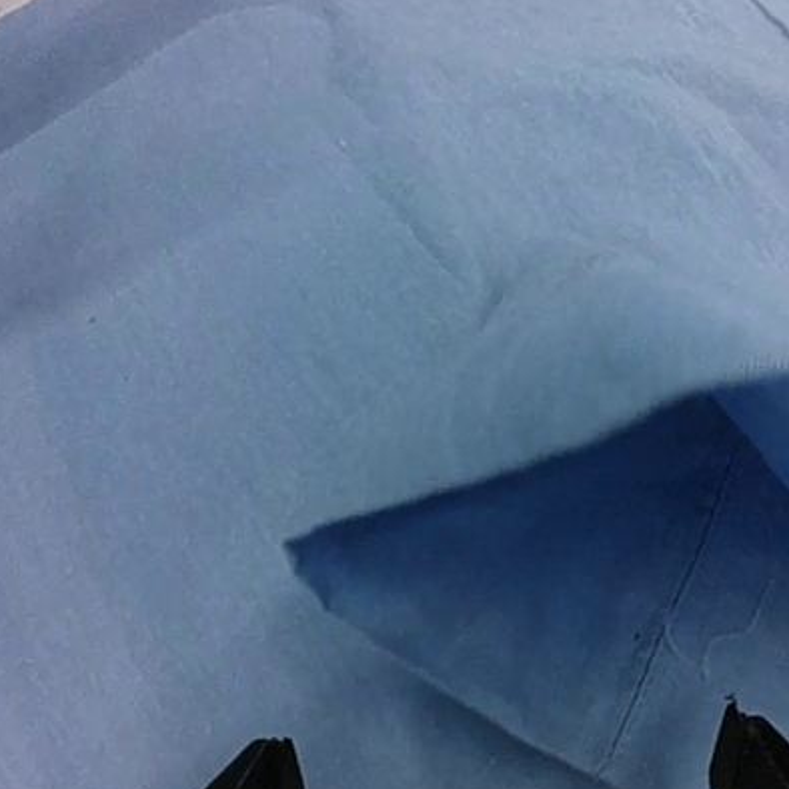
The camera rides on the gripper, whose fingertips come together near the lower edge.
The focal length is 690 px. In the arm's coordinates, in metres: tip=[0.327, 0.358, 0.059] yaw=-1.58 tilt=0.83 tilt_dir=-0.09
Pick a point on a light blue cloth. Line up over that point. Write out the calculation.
Light blue cloth: at (709, 293)
Going straight down, the gripper lands at: (475, 751)
Error right in the image ≈ 0.063 m
Error up in the image ≈ 0.110 m
Image right, in the arm's axes = (cos(yaw), sin(yaw)) = (cos(-1.58), sin(-1.58)) = (-0.009, -1.000)
Image up, in the arm's axes = (-sin(yaw), cos(yaw)) = (1.000, -0.009)
Move = error right × image right + error up × image up = 0.063 × (-0.009, -1.000) + 0.110 × (1.000, -0.009) = (0.109, -0.064) m
Target = tip + move = (0.327, 0.358) + (0.109, -0.064) = (0.436, 0.294) m
Length of the move = √(0.109² + (-0.064)²) = 0.126 m
Lined up before moving (within 0.02 m)? 0.126 ≥ 0.02, so no
